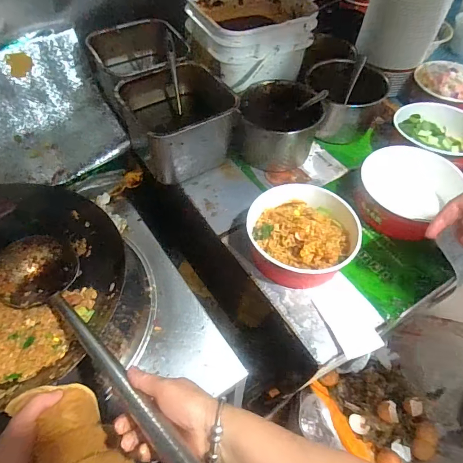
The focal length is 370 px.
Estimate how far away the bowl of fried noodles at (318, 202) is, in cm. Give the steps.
Edge pixels: (247, 234), (362, 234)
Physical span ≈ 17.6 cm
Span in pixels = 362 - 247 = 115 px
Distance from the camera = focal length × physical span / span in pixels = 370 × 17.6 / 115 = 56.6 cm
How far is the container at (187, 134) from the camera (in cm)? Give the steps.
Edge pixels: (130, 140), (238, 100)
Physical span ≈ 21.4 cm
Span in pixels = √((238 - 130)² + (140 - 100)²) = 115 px
Distance from the camera = focal length × physical span / span in pixels = 370 × 21.4 / 115 = 68.9 cm
